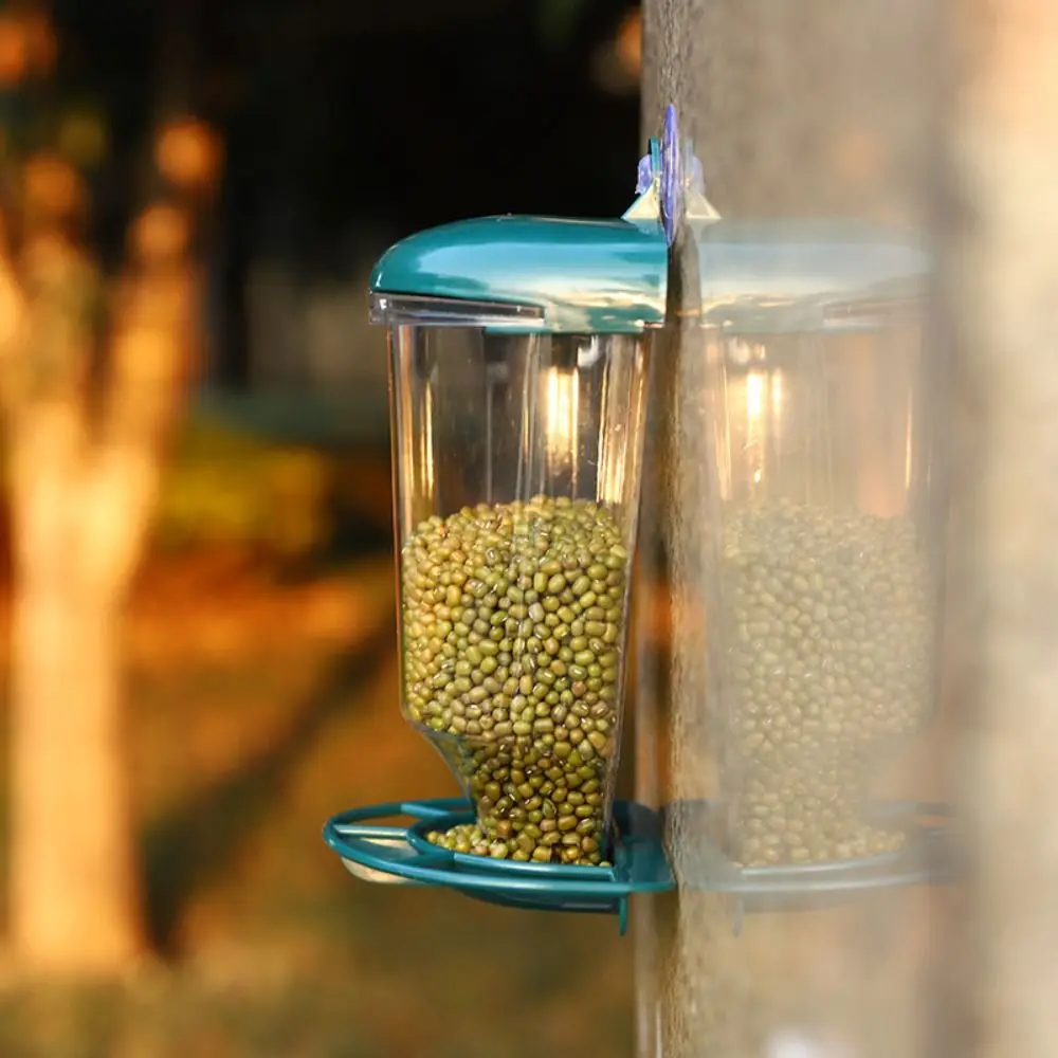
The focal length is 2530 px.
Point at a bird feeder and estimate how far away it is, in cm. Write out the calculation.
Pixel: (571, 523)
Opposite edges: (622, 929), (673, 116)
Size in pixels = √((673 - 622)² + (929 - 116)²) = 815 px
Actual size ≈ 17.9 cm
Distance = focal length · actual size / size in pixels = 2530 · 17.9 / 815 = 55.6 cm
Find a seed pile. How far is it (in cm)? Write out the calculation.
Pixel: (522, 668)
Opposite edges: (506, 506), (537, 861)
Size in pixels = √((537 - 506)² + (861 - 506)²) = 356 px
Actual size ≈ 8.2 cm
Distance = focal length · actual size / size in pixels = 2530 · 8.2 / 356 = 58.3 cm
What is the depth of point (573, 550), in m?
0.57
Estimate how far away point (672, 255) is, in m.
0.57
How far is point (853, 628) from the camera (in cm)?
44.3
